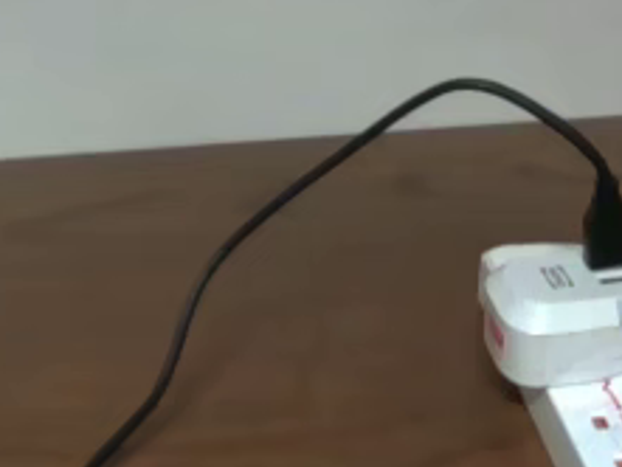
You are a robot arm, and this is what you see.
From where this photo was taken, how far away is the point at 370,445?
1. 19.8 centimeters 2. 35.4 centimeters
2. 35.4 centimeters
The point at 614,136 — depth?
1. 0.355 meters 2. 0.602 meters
2. 0.602 meters
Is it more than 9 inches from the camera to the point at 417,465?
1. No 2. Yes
2. Yes
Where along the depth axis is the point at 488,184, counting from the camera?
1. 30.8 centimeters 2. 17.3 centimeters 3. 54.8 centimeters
3. 54.8 centimeters
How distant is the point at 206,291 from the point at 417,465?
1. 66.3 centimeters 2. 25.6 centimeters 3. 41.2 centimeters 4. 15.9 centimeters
4. 15.9 centimeters
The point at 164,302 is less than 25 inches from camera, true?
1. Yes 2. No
1. Yes
